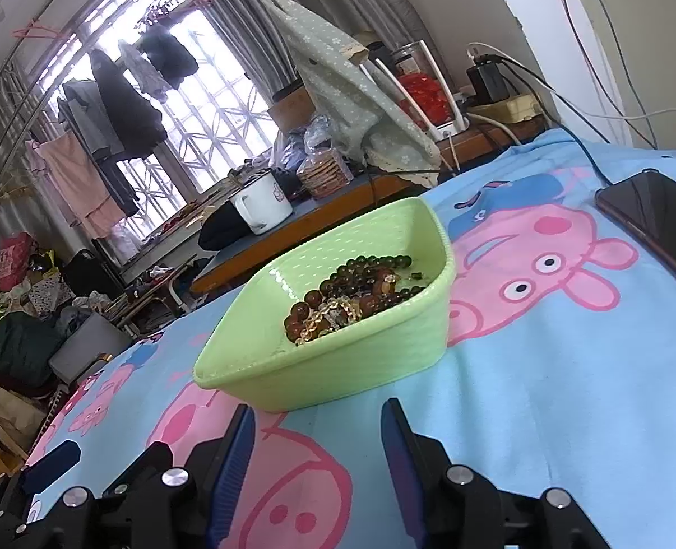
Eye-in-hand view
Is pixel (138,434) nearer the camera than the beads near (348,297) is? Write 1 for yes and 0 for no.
0

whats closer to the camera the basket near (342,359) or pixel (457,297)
The basket near (342,359) is the nearer one.

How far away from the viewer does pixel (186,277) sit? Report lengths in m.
1.999 m, roughly.

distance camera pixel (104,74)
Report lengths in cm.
Looks like 122.7 cm.

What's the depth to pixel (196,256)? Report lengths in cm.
Around 207.5 cm.

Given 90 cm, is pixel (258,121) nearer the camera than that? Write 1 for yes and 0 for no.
0

